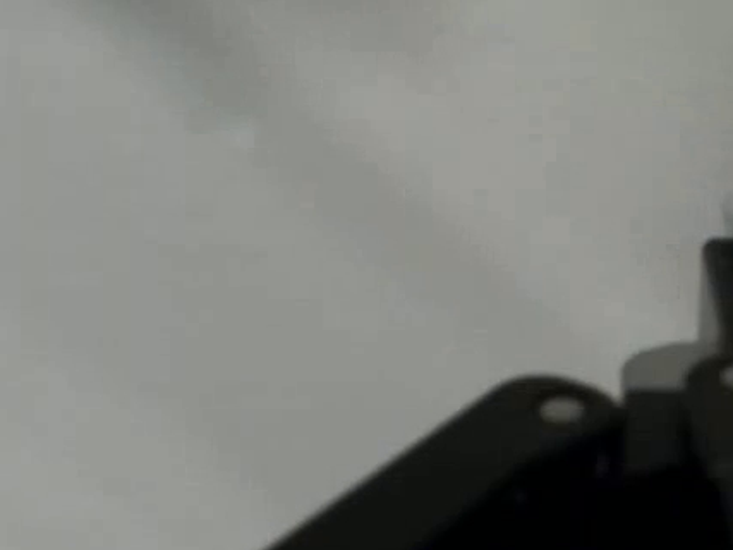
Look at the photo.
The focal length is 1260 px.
Question: Say the depth of the spot at 476,153. Give it in cm.
Answer: ~23.3 cm

Question: Distance of the spot at 175,545 from the lens in cm?
Answer: ~30.3 cm

Question: is the spot at 297,48 behind the spot at 52,483 depth-wise
Reply YES or NO.
Answer: NO

Question: How far is the spot at 495,90 from me, looking through this camera in cm?
Answer: ~22.6 cm

